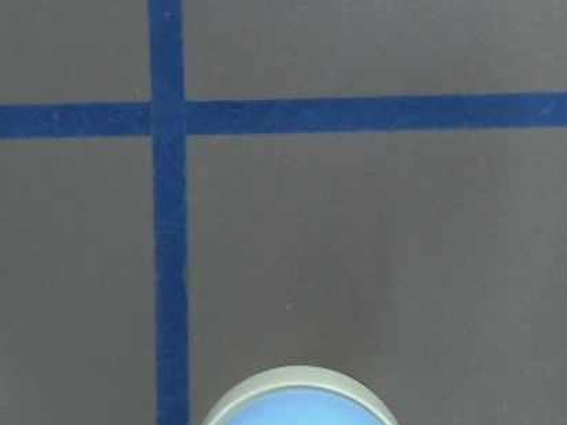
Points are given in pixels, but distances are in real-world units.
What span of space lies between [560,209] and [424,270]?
0.044 meters

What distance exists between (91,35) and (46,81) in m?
0.019

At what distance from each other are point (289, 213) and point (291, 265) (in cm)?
1.6

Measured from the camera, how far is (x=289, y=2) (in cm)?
18.8

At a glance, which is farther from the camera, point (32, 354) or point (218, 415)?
point (32, 354)

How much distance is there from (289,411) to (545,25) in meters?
0.131

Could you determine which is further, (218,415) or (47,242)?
(47,242)

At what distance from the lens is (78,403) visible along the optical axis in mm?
196

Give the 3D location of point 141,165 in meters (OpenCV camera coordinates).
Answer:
(-0.043, -0.014, 0.192)

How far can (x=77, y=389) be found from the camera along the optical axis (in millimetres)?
196

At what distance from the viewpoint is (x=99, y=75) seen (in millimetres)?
190

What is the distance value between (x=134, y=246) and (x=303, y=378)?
6.4 centimetres

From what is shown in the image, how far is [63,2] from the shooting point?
0.189m

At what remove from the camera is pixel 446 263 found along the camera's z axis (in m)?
0.191

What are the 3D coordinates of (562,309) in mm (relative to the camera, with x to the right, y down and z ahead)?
(82, 29, 191)

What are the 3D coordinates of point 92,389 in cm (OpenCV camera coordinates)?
(-5.8, 5.4, 19.5)

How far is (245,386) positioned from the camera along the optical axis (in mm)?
178

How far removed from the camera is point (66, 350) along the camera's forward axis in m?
0.195

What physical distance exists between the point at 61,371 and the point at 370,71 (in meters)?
0.130

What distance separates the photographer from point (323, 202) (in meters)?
0.191
